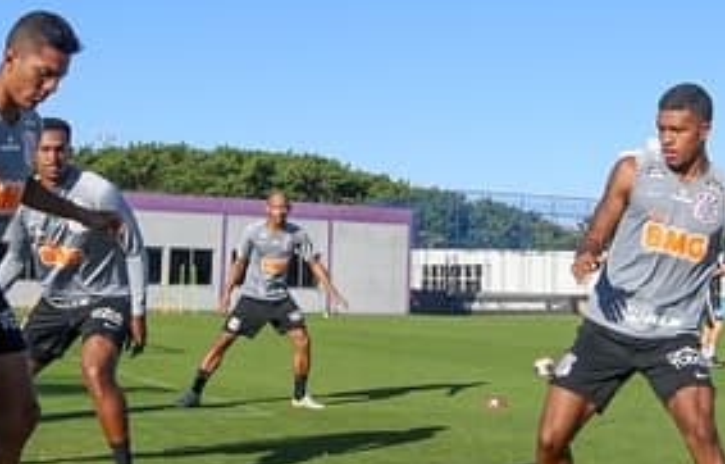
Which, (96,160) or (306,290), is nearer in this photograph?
(306,290)

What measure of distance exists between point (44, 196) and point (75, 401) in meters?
6.77

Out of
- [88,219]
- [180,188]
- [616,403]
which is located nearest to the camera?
[88,219]

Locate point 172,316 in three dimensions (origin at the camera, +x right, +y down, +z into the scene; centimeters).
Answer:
(-650, 290, 4045)

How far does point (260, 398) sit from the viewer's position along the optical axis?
13.2m

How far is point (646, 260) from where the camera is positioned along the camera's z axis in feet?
18.9

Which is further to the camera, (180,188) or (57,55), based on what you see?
(180,188)

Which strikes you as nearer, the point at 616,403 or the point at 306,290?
the point at 616,403

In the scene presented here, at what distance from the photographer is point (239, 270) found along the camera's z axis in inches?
490

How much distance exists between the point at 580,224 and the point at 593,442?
49795 mm

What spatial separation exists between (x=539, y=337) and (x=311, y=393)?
17.1 metres

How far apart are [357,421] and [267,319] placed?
1.76 meters

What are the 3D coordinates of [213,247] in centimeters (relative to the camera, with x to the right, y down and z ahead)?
(-607, 63, 4817)

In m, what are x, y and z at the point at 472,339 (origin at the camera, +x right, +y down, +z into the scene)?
(2.66, 2.60, 28.48)

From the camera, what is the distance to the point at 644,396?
1395 centimetres

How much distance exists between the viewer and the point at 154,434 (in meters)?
9.99

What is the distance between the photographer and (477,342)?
89.7 feet

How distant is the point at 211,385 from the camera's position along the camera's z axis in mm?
14654

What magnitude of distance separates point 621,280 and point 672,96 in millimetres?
938

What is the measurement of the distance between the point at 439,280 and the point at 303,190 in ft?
69.2

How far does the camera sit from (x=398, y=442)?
987 cm

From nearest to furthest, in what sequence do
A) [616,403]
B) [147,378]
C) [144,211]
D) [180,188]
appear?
[616,403] → [147,378] → [144,211] → [180,188]

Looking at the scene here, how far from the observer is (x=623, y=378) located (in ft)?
19.2
